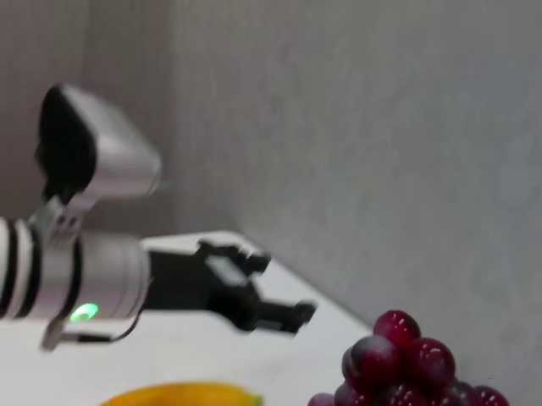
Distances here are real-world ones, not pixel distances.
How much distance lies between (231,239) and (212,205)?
5.00 inches

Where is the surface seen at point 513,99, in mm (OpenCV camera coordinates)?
(255, -113, 557)

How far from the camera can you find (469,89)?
59.3 centimetres

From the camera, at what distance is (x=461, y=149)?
605mm

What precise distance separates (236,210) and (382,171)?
1.091 feet

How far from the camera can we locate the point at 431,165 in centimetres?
63.6

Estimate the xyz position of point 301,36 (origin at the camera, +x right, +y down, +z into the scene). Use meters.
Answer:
(0.037, -0.256, 0.786)

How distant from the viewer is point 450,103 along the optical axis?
2.004ft

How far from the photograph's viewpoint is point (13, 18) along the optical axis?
3.815 feet

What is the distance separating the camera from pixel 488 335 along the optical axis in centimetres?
59.9

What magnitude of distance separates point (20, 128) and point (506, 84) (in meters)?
1.121

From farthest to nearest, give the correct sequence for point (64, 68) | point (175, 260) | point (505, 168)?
1. point (64, 68)
2. point (505, 168)
3. point (175, 260)

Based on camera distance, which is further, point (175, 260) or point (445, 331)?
point (445, 331)

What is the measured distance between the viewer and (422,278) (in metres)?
0.660

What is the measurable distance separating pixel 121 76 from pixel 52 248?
3.444 ft

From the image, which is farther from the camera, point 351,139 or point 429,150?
point 351,139

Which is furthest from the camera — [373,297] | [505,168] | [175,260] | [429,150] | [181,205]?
[181,205]

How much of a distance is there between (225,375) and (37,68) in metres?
1.004

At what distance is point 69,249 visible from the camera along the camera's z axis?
29.4 centimetres

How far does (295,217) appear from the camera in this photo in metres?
0.822

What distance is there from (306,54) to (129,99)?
0.605m

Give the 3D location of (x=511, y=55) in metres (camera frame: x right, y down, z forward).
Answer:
(0.252, -0.160, 0.556)

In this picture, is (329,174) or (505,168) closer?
(505,168)
